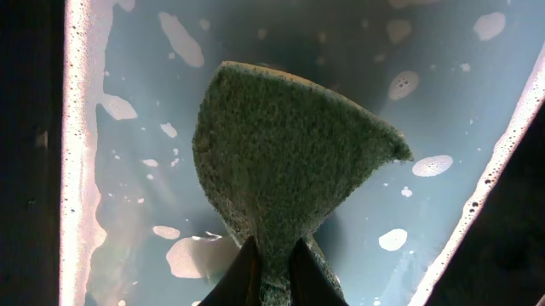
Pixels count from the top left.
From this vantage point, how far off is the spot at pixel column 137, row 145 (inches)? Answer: around 4.5 inches
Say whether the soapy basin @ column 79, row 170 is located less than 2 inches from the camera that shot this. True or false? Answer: false
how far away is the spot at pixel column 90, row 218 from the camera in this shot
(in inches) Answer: around 4.9 inches
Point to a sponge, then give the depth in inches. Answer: column 281, row 153, 3.2 inches
